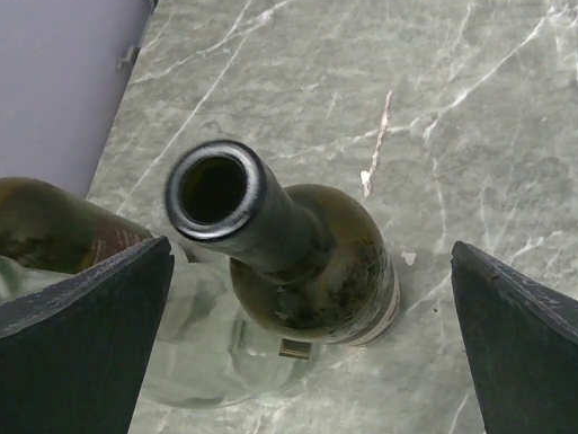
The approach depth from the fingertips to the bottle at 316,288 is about 18 millimeters.
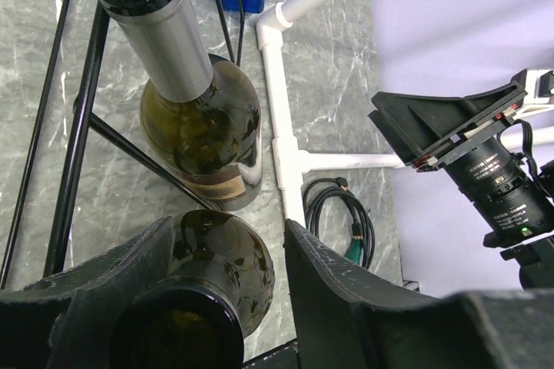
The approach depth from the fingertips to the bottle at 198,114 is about 55 millimeters.
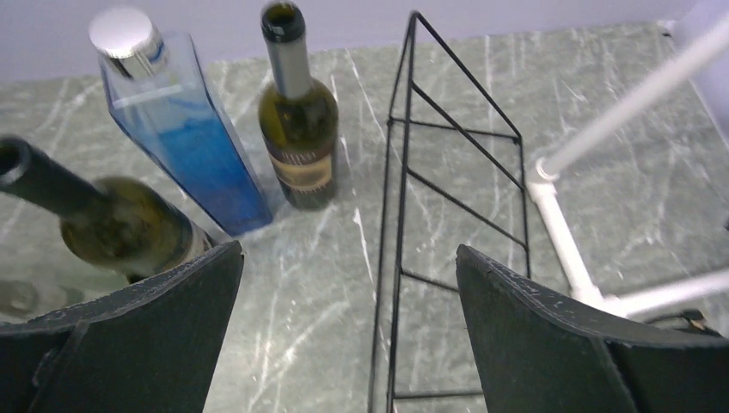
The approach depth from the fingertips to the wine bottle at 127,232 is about 81 millimeters.
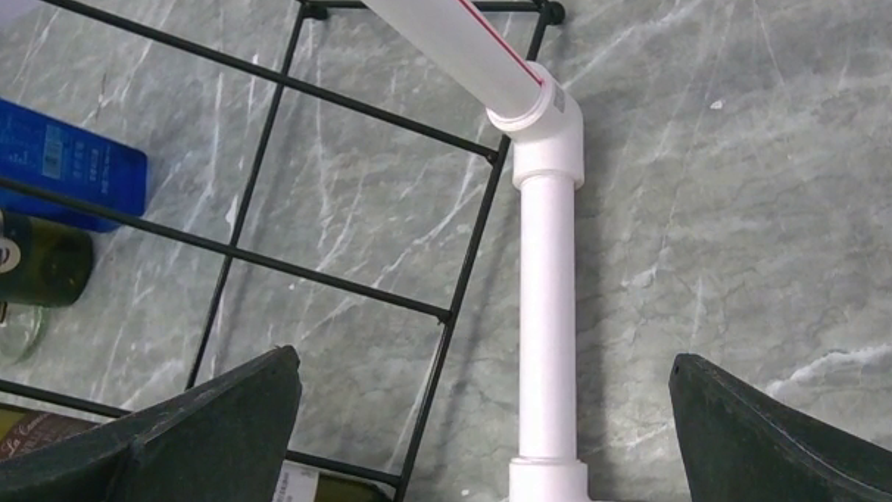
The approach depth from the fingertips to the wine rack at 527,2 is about 262 millimeters.
